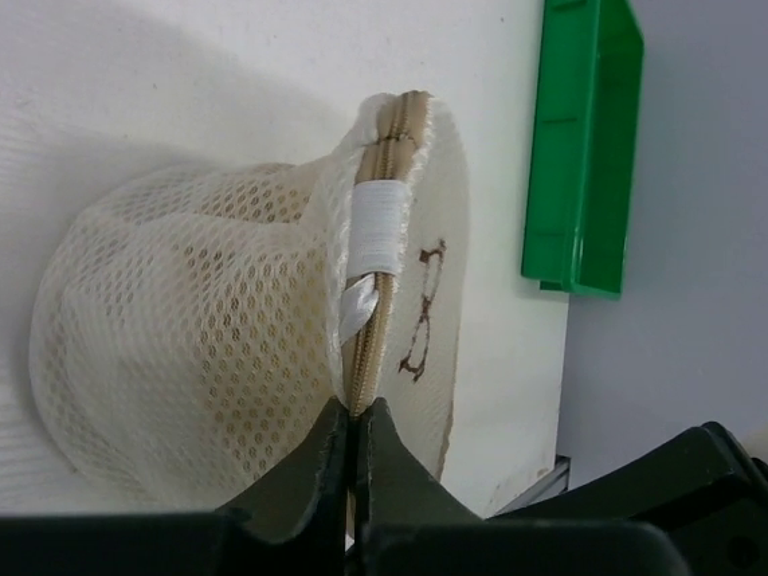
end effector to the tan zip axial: 4.1cm
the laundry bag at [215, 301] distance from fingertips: 5.2cm
